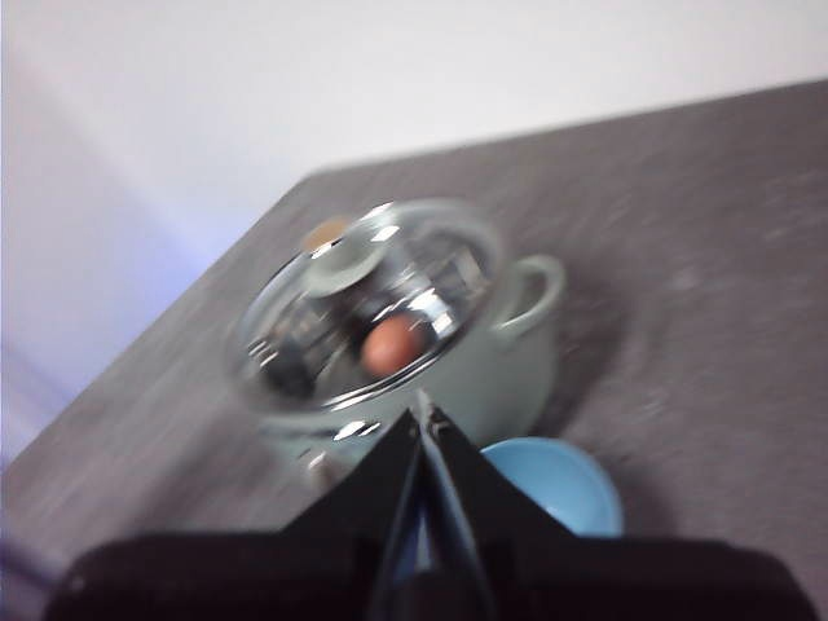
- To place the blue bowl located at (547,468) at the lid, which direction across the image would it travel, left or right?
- Left.
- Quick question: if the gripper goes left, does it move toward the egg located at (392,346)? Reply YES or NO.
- YES.
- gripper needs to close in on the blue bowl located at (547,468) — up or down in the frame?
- Down.
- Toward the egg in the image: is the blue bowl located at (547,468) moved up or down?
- Up.
